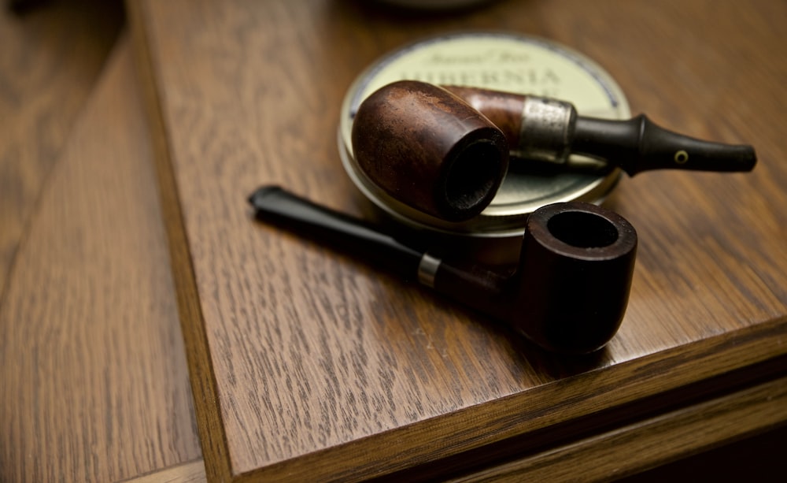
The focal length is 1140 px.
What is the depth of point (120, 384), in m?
0.38
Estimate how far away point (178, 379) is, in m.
0.39
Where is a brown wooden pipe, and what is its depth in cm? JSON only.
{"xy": [493, 128], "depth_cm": 34.5}
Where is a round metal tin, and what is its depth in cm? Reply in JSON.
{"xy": [499, 75], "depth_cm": 45.0}
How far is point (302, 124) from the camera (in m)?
0.46
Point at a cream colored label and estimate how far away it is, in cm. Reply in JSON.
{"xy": [502, 69], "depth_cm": 45.3}
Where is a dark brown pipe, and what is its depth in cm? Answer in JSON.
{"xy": [523, 297], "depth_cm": 34.6}
